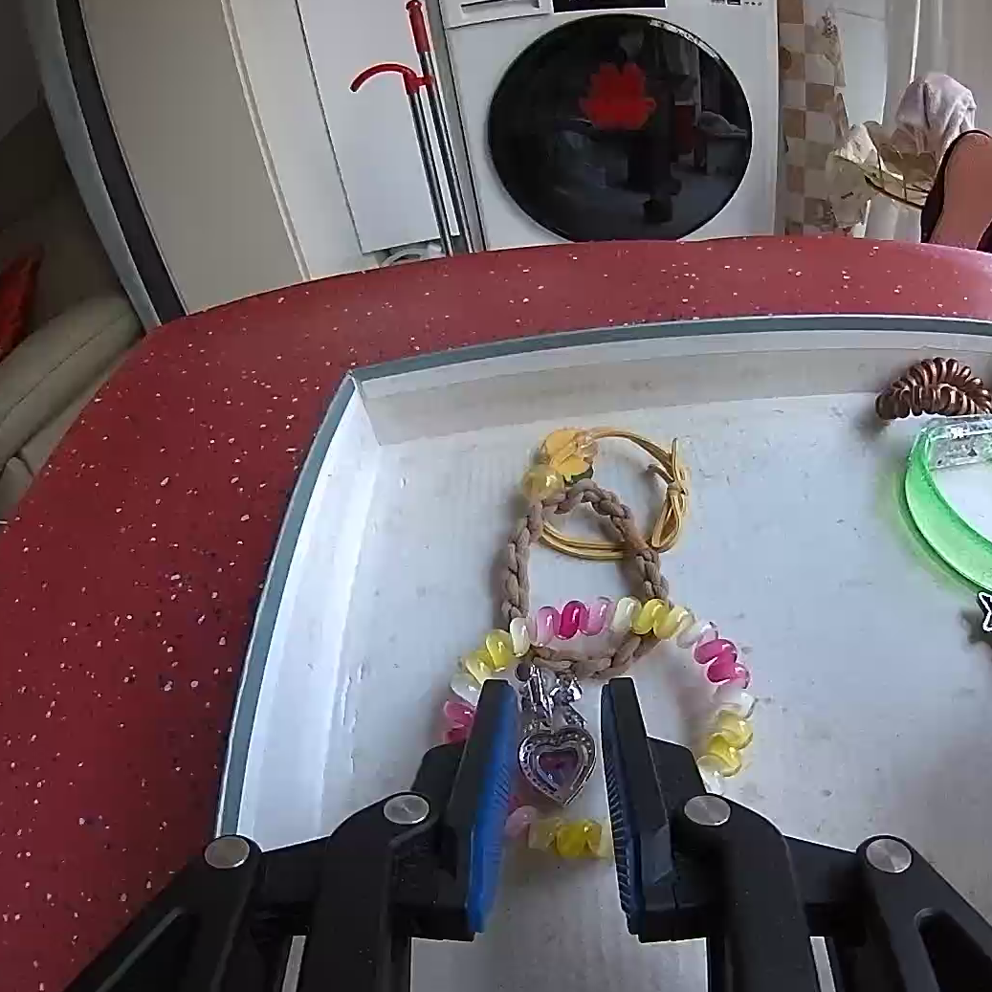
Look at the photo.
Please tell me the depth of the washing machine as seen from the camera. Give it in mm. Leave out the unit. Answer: 791
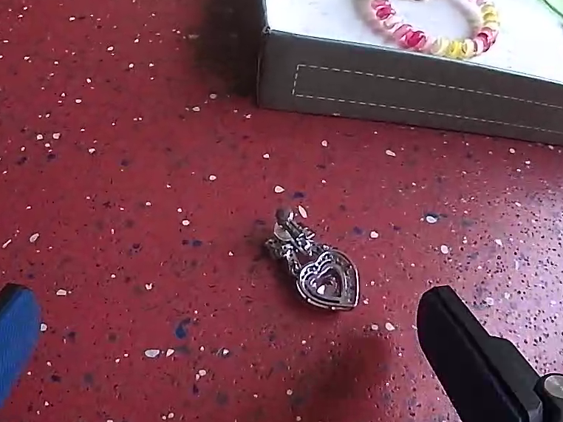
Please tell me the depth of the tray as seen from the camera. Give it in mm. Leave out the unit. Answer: 146
